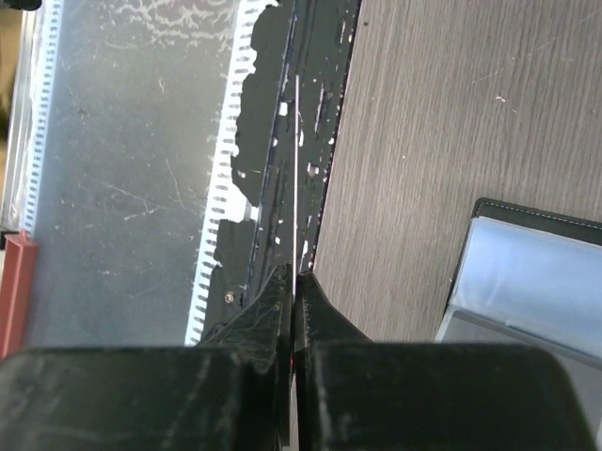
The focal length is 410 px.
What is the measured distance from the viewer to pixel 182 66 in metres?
0.423

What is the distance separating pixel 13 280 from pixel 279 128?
0.487m

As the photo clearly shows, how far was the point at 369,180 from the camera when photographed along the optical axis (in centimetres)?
31.0

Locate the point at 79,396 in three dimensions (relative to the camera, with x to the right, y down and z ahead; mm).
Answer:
(-17, 13, 31)

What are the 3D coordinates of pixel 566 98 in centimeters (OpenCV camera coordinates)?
(15.9, -7.6, 24.2)

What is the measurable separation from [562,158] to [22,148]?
68.9 cm

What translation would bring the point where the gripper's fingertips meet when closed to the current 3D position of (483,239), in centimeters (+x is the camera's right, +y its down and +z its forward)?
(11.6, -1.1, 10.3)

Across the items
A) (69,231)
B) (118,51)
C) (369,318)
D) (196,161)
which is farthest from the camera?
(69,231)

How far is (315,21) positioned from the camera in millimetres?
340

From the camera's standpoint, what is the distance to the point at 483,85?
26.8cm

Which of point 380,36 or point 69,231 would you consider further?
point 69,231

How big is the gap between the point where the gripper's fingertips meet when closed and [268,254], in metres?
0.210

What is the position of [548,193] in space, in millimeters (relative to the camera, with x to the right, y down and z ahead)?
(151, -20, 245)

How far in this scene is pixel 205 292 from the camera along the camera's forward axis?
0.392 meters

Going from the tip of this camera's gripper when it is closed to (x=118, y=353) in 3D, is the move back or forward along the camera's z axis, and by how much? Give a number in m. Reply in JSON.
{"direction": "back", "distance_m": 0.115}

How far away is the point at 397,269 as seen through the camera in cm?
29.4

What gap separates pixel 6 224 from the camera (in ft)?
2.067

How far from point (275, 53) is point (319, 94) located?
0.202ft

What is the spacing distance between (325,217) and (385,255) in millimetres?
58

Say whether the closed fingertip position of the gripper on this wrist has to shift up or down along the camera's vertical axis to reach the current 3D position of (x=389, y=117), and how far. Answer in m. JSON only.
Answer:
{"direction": "up", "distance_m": 0.100}

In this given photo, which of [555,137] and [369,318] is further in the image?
[369,318]

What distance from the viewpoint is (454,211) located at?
27.5 cm

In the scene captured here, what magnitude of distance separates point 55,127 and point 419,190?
20.23 inches

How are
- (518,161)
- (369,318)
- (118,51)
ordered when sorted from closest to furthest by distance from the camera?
(518,161) < (369,318) < (118,51)

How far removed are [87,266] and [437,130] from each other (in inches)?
17.38

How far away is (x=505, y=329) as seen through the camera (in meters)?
0.241
